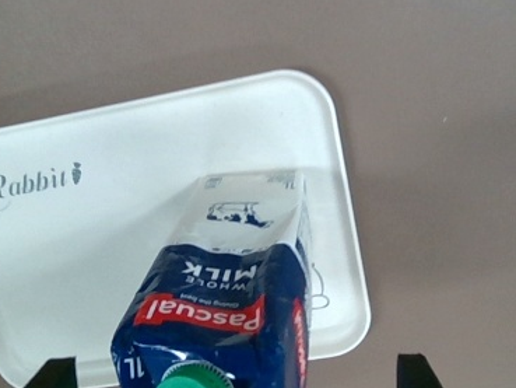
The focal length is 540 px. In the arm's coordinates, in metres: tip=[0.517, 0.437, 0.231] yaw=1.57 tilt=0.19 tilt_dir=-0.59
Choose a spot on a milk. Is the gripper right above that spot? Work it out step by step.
Milk: pixel (221, 318)
Going straight down, the gripper lands at: (286, 172)
Offset right in the image: about -0.015 m
Offset up in the image: about -0.015 m
Image right, in the arm's axes = (cos(yaw), sin(yaw)) = (cos(1.57), sin(1.57)) = (0.001, 1.000)
Image up, in the arm's axes = (-sin(yaw), cos(yaw)) = (-1.000, 0.001)
Move = offset right * image right + offset up * image up = -0.015 * (0.001, 1.000) + (-0.015) * (-1.000, 0.001) = (0.015, -0.015) m
Target = tip + move = (0.517, 0.437) + (0.015, -0.015) = (0.532, 0.422) m
Length of the move = sqrt(0.015^2 + (-0.015)^2) = 0.021 m
Lined up (within 0.02 m)? 0.021 >= 0.02, so no
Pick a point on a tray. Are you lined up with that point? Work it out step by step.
Tray: pixel (76, 237)
Going straight down, the gripper lands at: (286, 172)
Offset right in the image: about -0.157 m
Offset up in the image: about -0.055 m
Image right, in the arm's axes = (cos(yaw), sin(yaw)) = (cos(1.57), sin(1.57)) = (0.001, 1.000)
Image up, in the arm's axes = (-sin(yaw), cos(yaw)) = (-1.000, 0.001)
Move = offset right * image right + offset up * image up = -0.157 * (0.001, 1.000) + (-0.055) * (-1.000, 0.001) = (0.055, -0.157) m
Target = tip + move = (0.517, 0.437) + (0.055, -0.157) = (0.572, 0.280) m
Length of the move = sqrt(0.055^2 + (-0.157)^2) = 0.166 m
Lined up (within 0.02 m)? 0.166 >= 0.02, so no
